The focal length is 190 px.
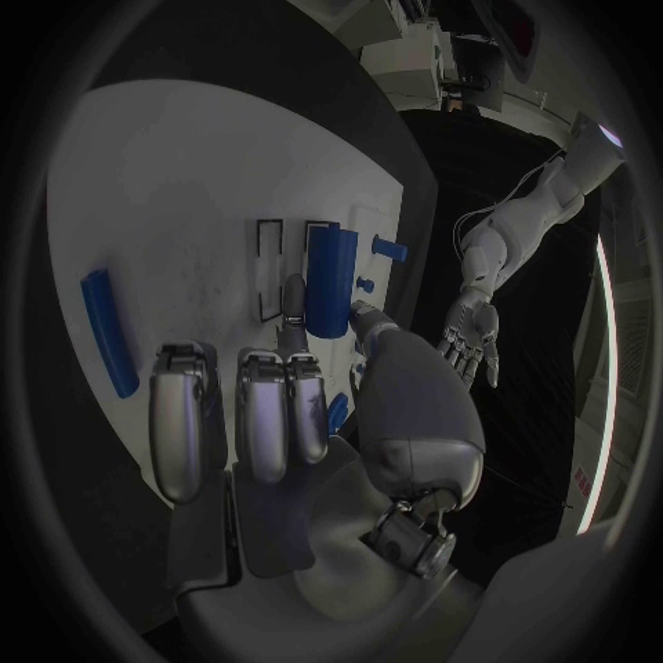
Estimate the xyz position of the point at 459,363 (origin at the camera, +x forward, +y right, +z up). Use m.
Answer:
(0.294, 0.247, -0.049)

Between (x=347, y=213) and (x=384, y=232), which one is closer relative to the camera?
(x=347, y=213)

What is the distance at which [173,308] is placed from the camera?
84 mm

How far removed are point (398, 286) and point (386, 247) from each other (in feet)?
0.68

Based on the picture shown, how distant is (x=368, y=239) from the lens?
21.5 centimetres

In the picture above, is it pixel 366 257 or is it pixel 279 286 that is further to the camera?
pixel 366 257

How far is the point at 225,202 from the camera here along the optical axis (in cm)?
8.9

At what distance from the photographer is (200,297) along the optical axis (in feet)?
0.32

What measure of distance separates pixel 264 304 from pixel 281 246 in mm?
34

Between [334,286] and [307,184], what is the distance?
0.250 ft

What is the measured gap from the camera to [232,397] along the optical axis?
0.14 m

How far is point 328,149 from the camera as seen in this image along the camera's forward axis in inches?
5.17

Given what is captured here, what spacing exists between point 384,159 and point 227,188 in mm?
214

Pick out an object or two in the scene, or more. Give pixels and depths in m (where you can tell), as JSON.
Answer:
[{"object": "blue block", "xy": [332, 276], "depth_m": 0.109}, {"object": "blue rod", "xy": [105, 332]}]

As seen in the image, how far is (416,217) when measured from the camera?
0.37 m

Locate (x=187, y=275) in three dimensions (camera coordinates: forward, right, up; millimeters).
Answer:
(85, -79, 25)

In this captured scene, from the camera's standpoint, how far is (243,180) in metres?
0.09

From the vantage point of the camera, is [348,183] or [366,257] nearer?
[348,183]
